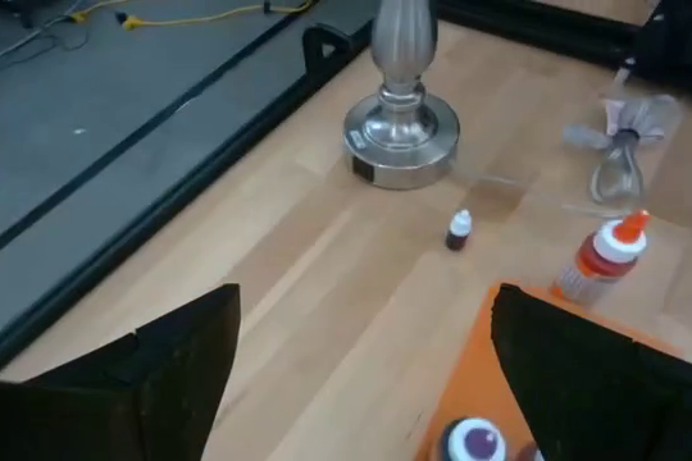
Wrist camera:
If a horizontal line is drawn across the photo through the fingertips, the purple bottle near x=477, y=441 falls below it.
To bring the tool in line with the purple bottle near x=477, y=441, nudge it right.
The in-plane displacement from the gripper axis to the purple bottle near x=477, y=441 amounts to 0.078 metres to the right and 0.132 metres down.
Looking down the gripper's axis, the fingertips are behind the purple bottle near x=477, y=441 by 0.081 metres.
